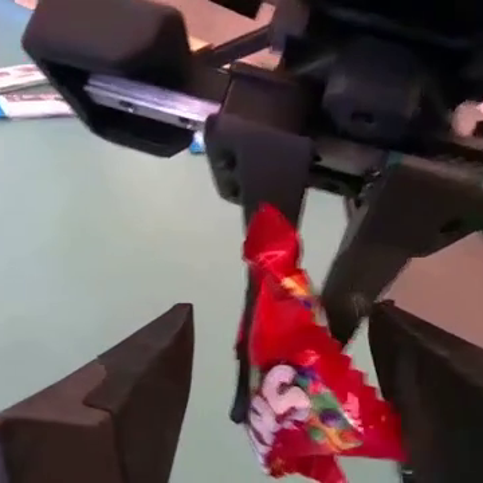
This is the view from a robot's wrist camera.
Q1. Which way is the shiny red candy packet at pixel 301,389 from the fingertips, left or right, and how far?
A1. About 2mm to the right.

